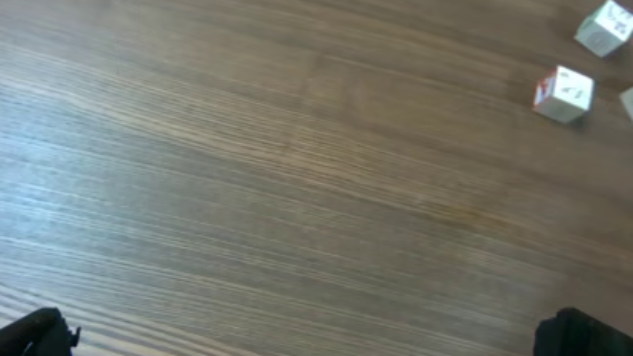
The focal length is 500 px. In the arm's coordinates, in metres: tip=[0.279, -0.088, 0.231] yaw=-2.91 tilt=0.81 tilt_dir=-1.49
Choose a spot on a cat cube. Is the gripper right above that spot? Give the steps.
Cat cube: pixel (609, 26)
Spot straight below the gripper: (252, 335)
Offset right in the image ~ 0.282 m
Offset up in the image ~ 0.244 m
Image right, in the arm's axes = (cos(yaw), sin(yaw)) = (cos(-2.91), sin(-2.91)) = (-0.973, -0.230)
Image up, in the arm's axes = (-sin(yaw), cos(yaw)) = (0.230, -0.973)
Move = offset right * image right + offset up * image up = 0.282 * (-0.973, -0.230) + 0.244 * (0.230, -0.973) = (-0.218, -0.302) m
New position = tip + move = (0.279, -0.088) + (-0.218, -0.302) = (0.061, -0.390) m
Length of the move = sqrt((-0.218)**2 + (-0.302)**2) = 0.372 m
Lined up (within 0.02 m)? 0.372 >= 0.02, so no
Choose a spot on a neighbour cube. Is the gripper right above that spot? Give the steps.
Neighbour cube: pixel (564, 89)
Spot straight below the gripper: (252, 335)
Offset right in the image ~ 0.232 m
Offset up in the image ~ 0.182 m
Image right, in the arm's axes = (cos(yaw), sin(yaw)) = (cos(-2.91), sin(-2.91)) = (-0.973, -0.230)
Image up, in the arm's axes = (-sin(yaw), cos(yaw)) = (0.230, -0.973)
Move = offset right * image right + offset up * image up = 0.232 * (-0.973, -0.230) + 0.182 * (0.230, -0.973) = (-0.184, -0.230) m
New position = tip + move = (0.279, -0.088) + (-0.184, -0.230) = (0.095, -0.318) m
Length of the move = sqrt((-0.184)**2 + (-0.230)**2) = 0.295 m
Lined up (within 0.02 m)? 0.295 >= 0.02, so no
